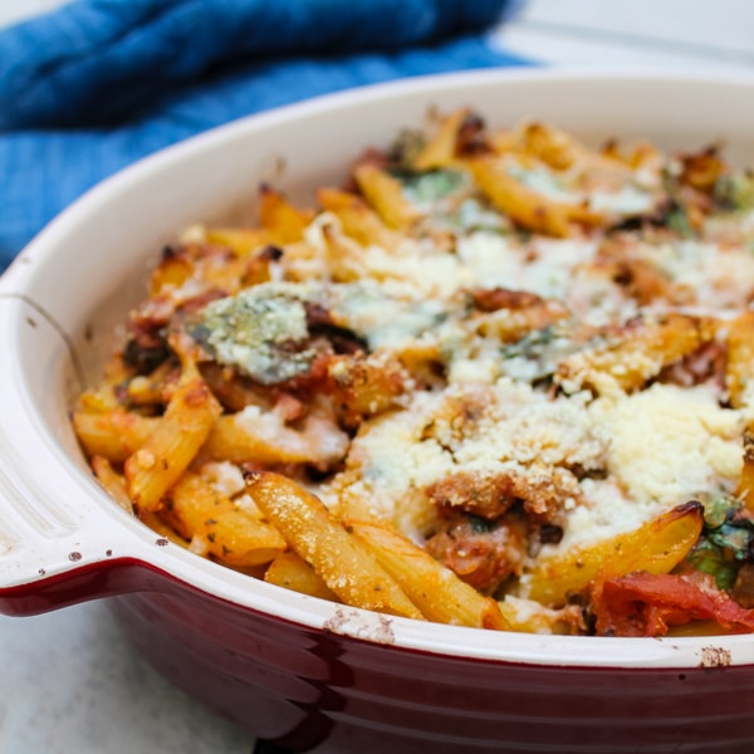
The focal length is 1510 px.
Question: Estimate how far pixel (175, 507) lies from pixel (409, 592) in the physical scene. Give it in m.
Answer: 0.063

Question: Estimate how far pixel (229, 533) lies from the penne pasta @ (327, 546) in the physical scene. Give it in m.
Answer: 0.027

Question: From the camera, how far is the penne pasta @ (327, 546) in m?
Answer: 0.317

